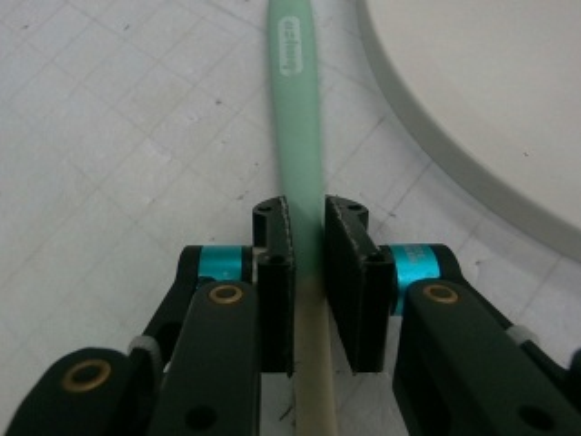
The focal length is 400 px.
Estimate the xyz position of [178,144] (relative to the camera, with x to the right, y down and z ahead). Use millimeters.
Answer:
(-36, -24, 125)

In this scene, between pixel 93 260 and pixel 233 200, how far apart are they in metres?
0.046

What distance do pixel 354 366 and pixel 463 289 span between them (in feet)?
0.085

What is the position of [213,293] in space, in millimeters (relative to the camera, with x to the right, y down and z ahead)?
(-13, 13, 66)

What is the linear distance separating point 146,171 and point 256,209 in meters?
0.052

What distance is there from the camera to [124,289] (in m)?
0.111

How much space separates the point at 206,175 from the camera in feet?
0.395

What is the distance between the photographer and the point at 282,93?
124mm

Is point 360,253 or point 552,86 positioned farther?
point 552,86

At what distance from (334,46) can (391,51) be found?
0.023 m

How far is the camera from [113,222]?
0.119 metres

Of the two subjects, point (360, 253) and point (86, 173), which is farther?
point (86, 173)

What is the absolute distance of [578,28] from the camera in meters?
0.111

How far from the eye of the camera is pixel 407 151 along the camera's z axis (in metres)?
0.114

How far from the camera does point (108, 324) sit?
108 mm

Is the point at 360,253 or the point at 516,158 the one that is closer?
the point at 360,253

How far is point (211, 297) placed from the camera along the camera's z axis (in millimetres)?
65

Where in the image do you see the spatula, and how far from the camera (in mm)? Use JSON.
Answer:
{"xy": [300, 173], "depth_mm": 105}
